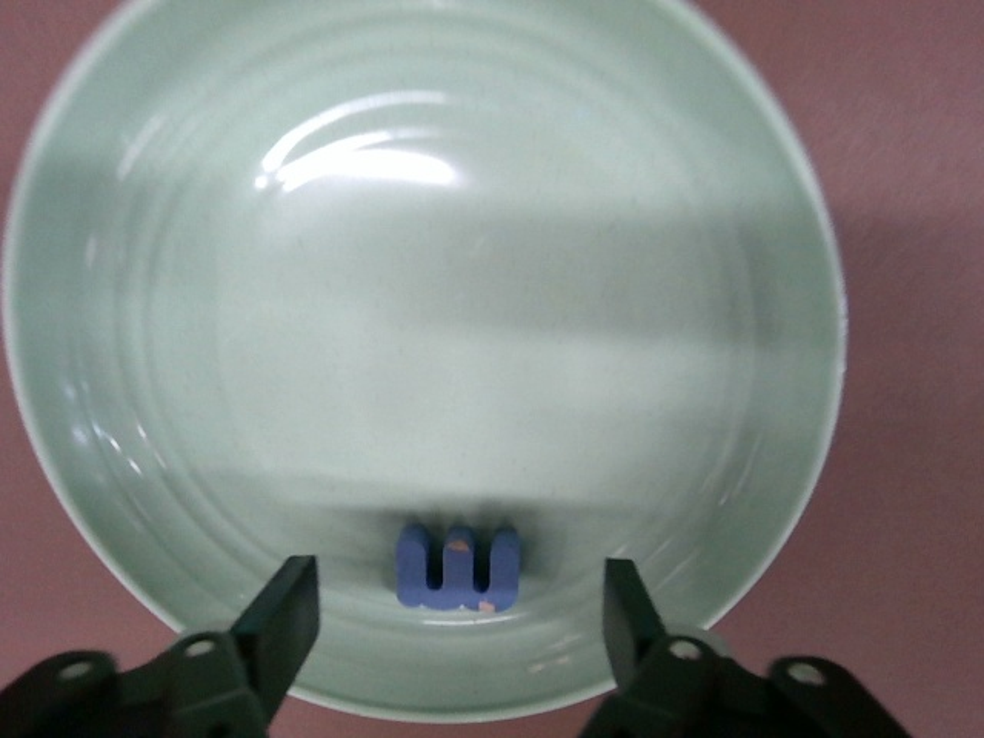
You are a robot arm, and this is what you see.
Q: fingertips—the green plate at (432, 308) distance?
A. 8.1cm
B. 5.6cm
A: A
